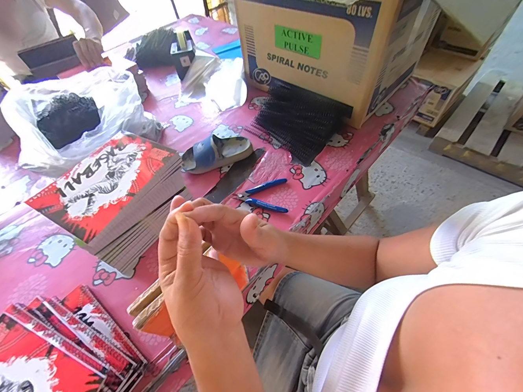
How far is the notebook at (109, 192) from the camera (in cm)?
39.9
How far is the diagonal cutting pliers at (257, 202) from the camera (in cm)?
51.4
